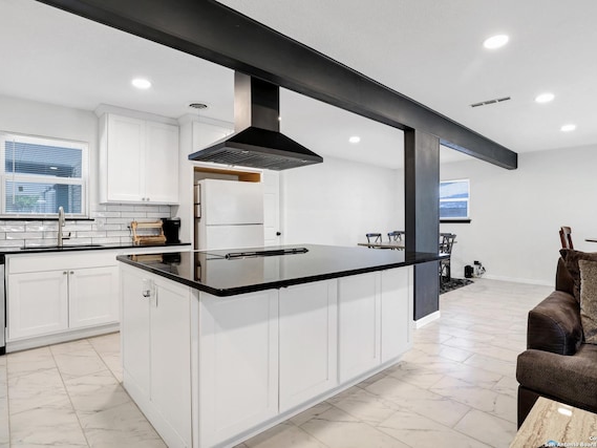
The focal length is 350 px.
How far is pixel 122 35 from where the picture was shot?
2.42 m

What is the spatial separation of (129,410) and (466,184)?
726cm

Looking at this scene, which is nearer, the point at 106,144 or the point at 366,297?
the point at 366,297

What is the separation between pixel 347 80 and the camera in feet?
9.45

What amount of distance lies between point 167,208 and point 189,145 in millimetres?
912

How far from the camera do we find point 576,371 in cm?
162

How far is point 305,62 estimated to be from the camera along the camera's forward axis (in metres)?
2.54

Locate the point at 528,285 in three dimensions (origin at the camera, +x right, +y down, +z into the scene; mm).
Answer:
(4068, 1097, 6272)

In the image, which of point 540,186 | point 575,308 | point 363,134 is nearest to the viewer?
point 575,308

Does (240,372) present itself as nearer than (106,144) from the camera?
Yes

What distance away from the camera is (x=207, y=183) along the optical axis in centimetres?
411

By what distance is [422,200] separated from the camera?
386 centimetres

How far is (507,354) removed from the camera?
3.09 m

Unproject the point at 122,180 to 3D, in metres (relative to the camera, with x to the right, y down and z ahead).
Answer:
(-1.99, -0.48, 3.99)

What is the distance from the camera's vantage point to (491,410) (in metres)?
2.18

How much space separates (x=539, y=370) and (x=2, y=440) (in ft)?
9.14

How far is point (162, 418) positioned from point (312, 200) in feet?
17.2

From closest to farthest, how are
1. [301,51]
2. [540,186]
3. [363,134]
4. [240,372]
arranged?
[240,372] → [301,51] → [363,134] → [540,186]

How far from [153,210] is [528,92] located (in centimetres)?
437

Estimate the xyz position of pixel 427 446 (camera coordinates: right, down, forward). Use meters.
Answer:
(0.66, 1.14, 1.82)

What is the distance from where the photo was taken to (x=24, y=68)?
2.95m

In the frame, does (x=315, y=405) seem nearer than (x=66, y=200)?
Yes

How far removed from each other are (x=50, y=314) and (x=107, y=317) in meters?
0.50
